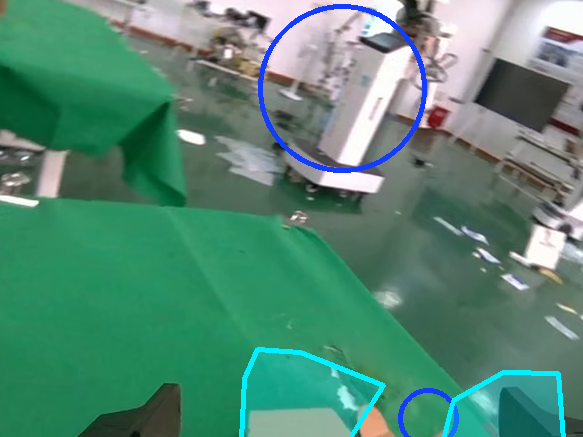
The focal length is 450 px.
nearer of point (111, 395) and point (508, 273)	point (111, 395)
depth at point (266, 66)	19.1 feet
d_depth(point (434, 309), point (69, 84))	4.1 feet
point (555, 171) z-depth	18.8 feet
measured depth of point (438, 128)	23.9 feet
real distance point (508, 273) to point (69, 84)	10.2 feet
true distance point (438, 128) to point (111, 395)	24.7 feet
